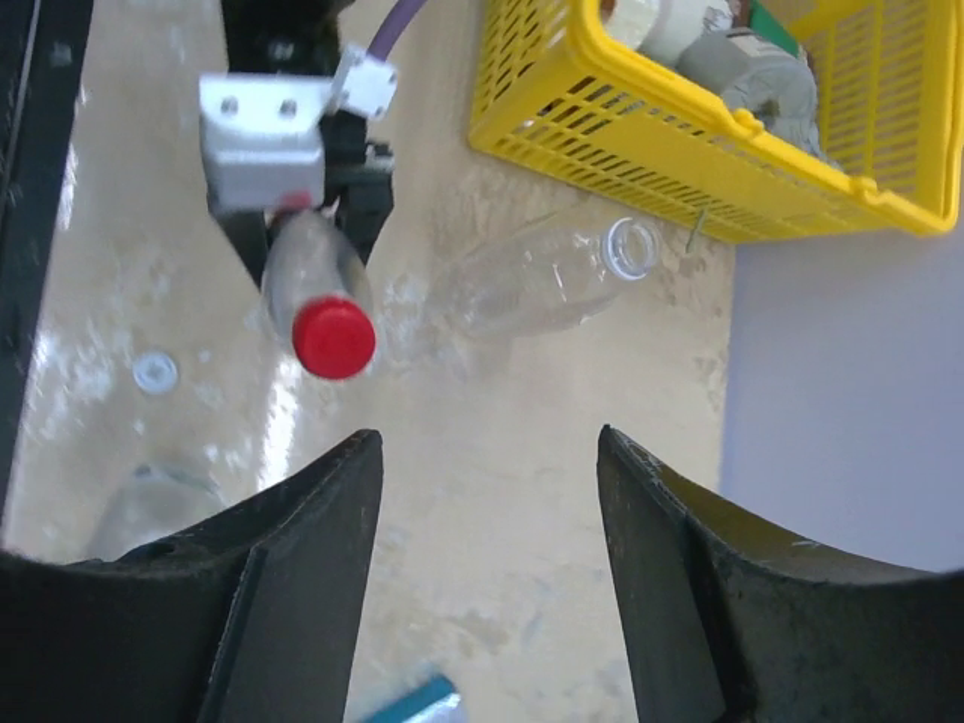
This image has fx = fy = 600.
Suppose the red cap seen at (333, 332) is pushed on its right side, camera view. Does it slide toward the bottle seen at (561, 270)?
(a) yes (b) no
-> (b) no
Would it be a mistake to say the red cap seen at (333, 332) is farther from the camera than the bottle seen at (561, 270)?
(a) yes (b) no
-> (a) yes
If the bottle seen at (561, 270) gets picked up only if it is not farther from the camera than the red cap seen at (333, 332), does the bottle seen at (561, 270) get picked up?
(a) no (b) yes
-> (a) no
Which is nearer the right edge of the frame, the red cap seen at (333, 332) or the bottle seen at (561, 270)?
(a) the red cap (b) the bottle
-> (b) the bottle
